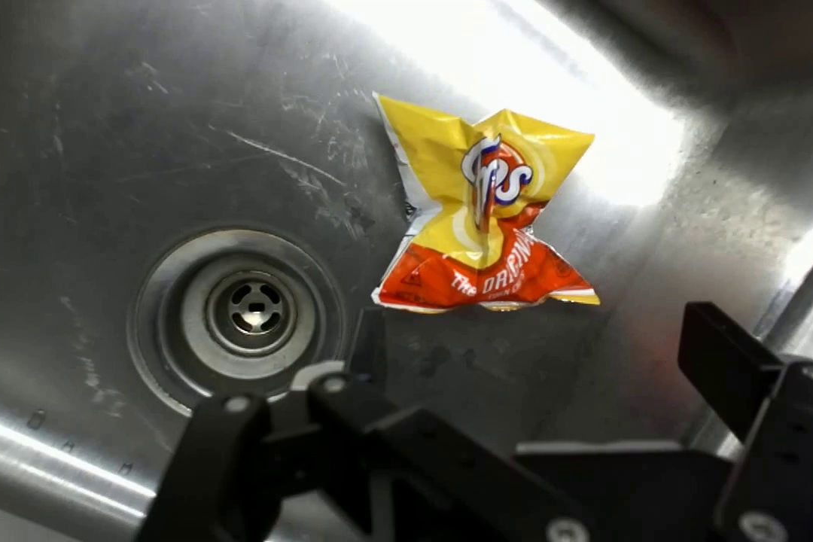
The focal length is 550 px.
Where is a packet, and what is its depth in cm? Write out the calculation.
Location: (483, 172)
Edges: (485, 306), (488, 118)
Span in the image = sqrt((488 - 485)^2 + (306 - 118)^2) = 188 px
True span: about 9.1 cm
Depth = focal length * true span / span in the image = 550 * 9.1 / 188 = 26.6 cm
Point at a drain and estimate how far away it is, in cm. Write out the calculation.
Location: (235, 321)
Edges: (128, 336), (339, 295)
Span in the image = sqrt((339 - 128)^2 + (336 - 295)^2) = 215 px
True span: about 11.5 cm
Depth = focal length * true span / span in the image = 550 * 11.5 / 215 = 29.4 cm
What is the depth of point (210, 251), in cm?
29.8
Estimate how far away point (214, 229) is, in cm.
29.6
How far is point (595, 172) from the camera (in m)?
0.313
